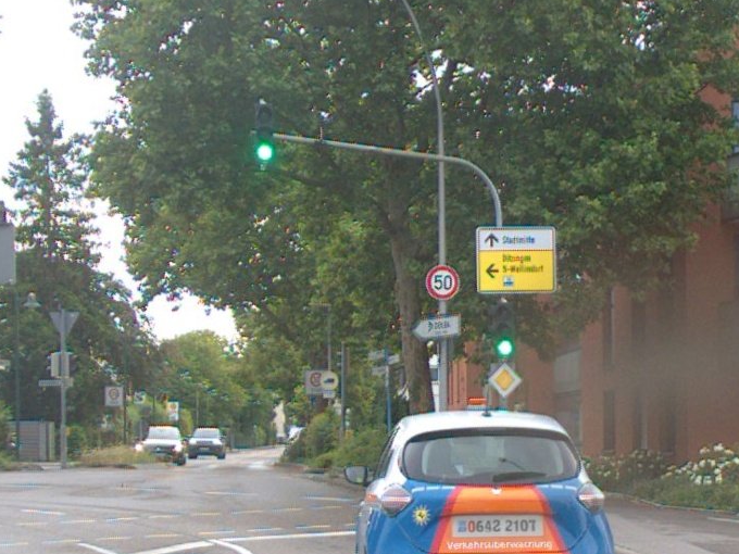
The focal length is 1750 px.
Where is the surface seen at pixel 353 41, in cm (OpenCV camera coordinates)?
(-26, -409, 3274)

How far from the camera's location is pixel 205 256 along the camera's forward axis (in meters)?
60.2

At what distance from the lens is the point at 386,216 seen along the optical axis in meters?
36.0

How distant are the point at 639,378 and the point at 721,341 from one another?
568cm

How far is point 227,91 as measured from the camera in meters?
32.0

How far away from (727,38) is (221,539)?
14.4 metres

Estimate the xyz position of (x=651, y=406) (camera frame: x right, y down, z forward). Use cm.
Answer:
(646, 282, 3983)

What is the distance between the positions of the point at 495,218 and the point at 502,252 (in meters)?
4.20

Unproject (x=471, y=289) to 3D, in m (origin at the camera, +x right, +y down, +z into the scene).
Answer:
(1.88, 0.21, 32.30)

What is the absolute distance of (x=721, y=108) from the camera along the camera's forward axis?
36453mm

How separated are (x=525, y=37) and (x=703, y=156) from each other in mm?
3993

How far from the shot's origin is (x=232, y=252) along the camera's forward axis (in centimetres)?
5982

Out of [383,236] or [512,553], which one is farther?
[383,236]

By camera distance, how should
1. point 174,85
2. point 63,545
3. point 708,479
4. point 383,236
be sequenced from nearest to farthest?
point 63,545 → point 708,479 → point 174,85 → point 383,236

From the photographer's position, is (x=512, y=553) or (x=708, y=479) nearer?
(x=512, y=553)

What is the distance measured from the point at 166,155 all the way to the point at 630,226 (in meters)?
8.52

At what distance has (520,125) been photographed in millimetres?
37545

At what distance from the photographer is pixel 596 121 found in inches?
1290

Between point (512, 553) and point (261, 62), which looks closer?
point (512, 553)

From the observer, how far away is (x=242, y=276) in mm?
60854

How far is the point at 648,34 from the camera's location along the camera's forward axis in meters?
32.4

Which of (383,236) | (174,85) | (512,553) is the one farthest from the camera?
(383,236)

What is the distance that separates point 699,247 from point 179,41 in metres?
11.4
